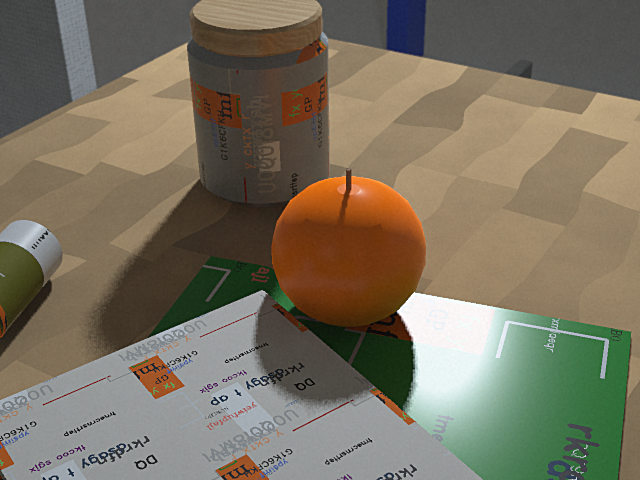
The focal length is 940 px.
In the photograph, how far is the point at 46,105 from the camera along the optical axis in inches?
82.57

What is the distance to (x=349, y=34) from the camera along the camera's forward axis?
3.350 metres

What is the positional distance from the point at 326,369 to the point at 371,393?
0.078 ft

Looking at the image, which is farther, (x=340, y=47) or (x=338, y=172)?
(x=340, y=47)

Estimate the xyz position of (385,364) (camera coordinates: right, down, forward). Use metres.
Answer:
(0.029, 0.056, 0.419)

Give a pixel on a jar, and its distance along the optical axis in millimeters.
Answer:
(259, 98), 498 millimeters

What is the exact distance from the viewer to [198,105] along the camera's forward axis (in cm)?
52.1

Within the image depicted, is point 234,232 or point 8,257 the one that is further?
point 234,232

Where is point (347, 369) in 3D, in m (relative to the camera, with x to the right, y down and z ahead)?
(0.012, 0.054, 0.392)

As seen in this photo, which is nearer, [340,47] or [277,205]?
[277,205]

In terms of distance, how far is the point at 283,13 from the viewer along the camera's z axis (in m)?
0.503

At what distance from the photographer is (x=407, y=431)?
1.184ft

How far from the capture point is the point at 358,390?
0.381 metres

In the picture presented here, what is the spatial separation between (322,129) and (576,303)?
0.173 m

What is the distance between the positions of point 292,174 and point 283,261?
120 millimetres

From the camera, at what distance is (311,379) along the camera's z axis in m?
0.387

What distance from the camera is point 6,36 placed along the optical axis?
205.7 cm

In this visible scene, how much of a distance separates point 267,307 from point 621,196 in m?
0.238
